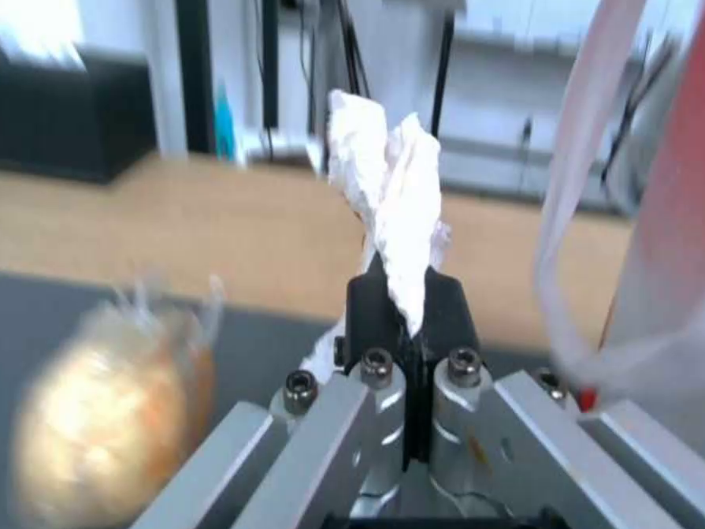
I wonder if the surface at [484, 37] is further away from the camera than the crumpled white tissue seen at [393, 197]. Yes.
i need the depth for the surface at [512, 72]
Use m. 2.517
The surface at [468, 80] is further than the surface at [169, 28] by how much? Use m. 1.796
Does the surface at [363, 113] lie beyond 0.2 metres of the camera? No.
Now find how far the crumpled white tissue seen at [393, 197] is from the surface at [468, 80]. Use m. 2.718
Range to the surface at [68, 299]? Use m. 0.311
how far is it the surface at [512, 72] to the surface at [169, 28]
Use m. 2.346
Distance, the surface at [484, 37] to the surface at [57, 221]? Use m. 2.565
